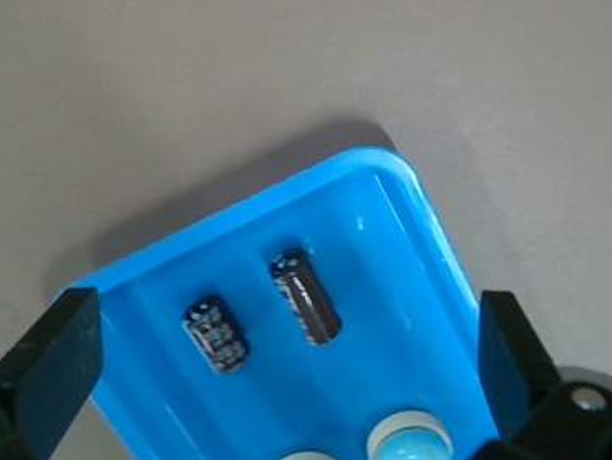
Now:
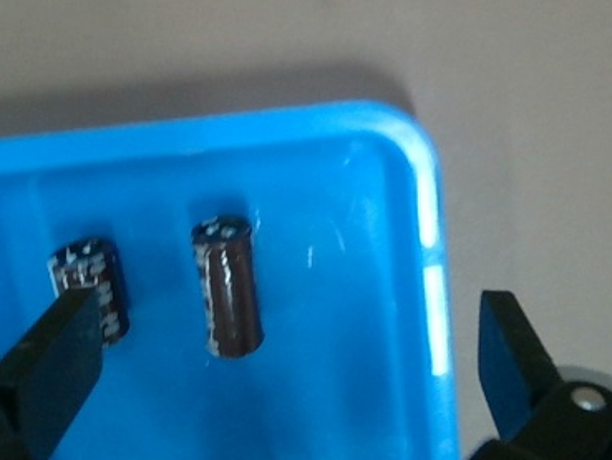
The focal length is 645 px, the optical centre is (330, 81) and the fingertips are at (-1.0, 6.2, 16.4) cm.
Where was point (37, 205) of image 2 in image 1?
[161, 290]
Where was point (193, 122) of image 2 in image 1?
[244, 202]
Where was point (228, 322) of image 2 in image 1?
[315, 321]
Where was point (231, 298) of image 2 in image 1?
[311, 303]
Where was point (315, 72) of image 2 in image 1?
[312, 135]
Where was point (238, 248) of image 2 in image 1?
[303, 269]
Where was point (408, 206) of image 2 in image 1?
[406, 203]
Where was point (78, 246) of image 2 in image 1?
[197, 306]
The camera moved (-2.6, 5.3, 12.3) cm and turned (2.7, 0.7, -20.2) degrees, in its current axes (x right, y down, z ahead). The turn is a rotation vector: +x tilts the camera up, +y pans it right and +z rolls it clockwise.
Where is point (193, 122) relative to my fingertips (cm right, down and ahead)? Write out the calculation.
In image 1: (244, 202)
Lens distortion: small
With the camera's turn undone = (244, 202) rotated by (-2.7, -0.7, 20.2) degrees = (193, 194)
Parallax in y = 194 − 122 = 72 px
Pixels from centre = 194 − 81 = 113 px
Depth = (focal length × move down − pixels from centre × move ahead) / parallax = (645 × 5.3 − 113 × 12.3) / 72 = (3418.5 − 1389.9) / 72 = 2028.6 / 72 = 28.2 cm
Right of the camera = (x − centre x) × depth / focal length = (193 − 330) × 28.2 / 645 = -6.0 cm
Down from the camera = (y − centre y) × depth / focal length = (122 − 81) × 28.2 / 645 = 1.8 cm
Offset = (right, down, depth) − fingertips = (-6.0, 1.8, 28.2) − (-1.0, 6.2, 16.4) = (-5.0, -4.4, 11.8) cm
Would the fingertips close on that exact spot? no
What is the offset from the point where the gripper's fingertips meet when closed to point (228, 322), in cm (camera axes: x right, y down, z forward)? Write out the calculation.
In image 1: (315, 321)
Lens distortion: small, but the parallax is too slight for a reliable depth
Depth by eye ≈ 30.2 cm
Right of the camera = (x − centre x) × depth / focal length = (228 − 330) × 30.2 / 645 = -4.8 cm
Down from the camera = (y − centre y) × depth / focal length = (322 − 81) × 30.2 / 645 = 11.3 cm
Offset = (right, down, depth) − fingertips = (-4.8, 11.3, 30.2) − (-1.0, 6.2, 16.4) = (-3.8, 5.1, 13.8) cm
Would the fingertips close on that exact spot? no
